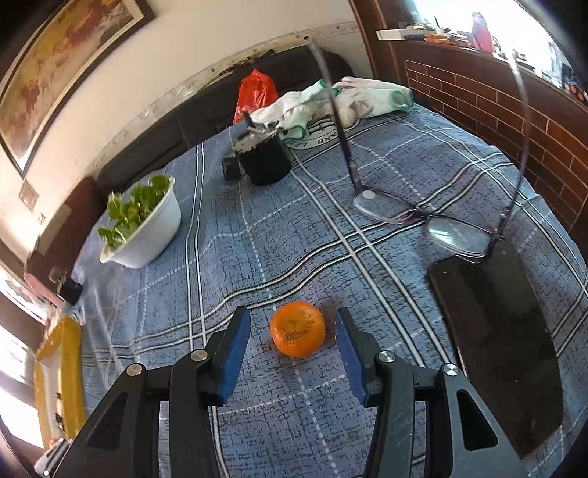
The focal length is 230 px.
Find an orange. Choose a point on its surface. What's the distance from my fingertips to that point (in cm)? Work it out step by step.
Where the fingertips would meet: at (292, 315), depth ≈ 12.9 cm
Orange: at (297, 325), depth ≈ 12.4 cm
Ahead = object depth - fingertip depth = 12.4 - 12.9 = -0.5 cm
Right of the fingertips ≈ 0.3 cm
Down from the fingertips ≈ 0.4 cm
Total distance = √(ahead² + right² + down²) = √((-0.5)² + 0.3² + 0.4²) = 0.7 cm
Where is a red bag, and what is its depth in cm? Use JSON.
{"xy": [258, 92], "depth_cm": 68.6}
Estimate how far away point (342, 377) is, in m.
0.118
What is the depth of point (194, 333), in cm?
17.6
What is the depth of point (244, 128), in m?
0.388
